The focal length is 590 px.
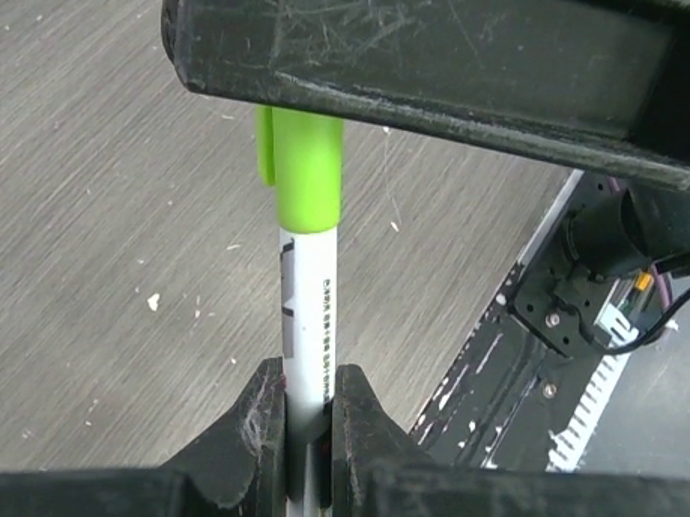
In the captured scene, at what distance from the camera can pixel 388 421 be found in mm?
101

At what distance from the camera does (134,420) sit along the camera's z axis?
0.342 m

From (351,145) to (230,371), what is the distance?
0.192m

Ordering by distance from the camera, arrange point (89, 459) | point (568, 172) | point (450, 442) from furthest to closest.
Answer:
point (568, 172)
point (450, 442)
point (89, 459)

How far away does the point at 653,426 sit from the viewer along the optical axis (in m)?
0.489

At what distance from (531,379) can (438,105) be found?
0.408 metres

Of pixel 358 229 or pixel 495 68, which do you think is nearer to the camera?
pixel 495 68

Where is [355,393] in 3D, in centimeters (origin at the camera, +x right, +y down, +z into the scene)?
(0.2, 2.7, 11.5)

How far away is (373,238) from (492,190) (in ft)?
0.391

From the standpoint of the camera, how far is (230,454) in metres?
0.084

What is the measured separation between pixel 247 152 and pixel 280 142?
1.093ft

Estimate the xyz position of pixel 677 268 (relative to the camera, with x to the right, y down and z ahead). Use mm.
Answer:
(217, 7, 397)

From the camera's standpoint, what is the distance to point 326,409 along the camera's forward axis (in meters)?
0.115

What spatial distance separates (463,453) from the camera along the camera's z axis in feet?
1.373

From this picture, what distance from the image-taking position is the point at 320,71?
80 millimetres

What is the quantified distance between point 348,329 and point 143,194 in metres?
0.164

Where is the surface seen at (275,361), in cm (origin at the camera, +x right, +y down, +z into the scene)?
(-1.7, 2.5, 14.2)

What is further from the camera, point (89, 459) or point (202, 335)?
point (202, 335)

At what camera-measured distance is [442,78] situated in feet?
0.277

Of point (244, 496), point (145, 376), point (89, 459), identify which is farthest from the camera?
point (145, 376)

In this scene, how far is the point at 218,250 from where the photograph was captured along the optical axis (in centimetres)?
39.0

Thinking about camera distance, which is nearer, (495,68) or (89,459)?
(495,68)
